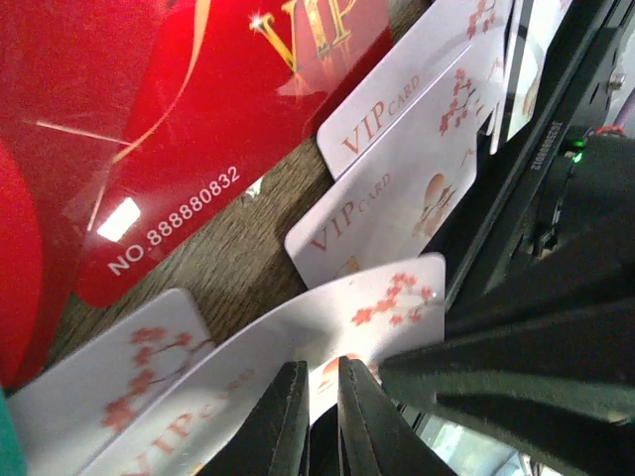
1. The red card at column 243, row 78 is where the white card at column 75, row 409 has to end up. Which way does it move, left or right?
right
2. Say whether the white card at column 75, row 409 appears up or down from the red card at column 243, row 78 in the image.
down
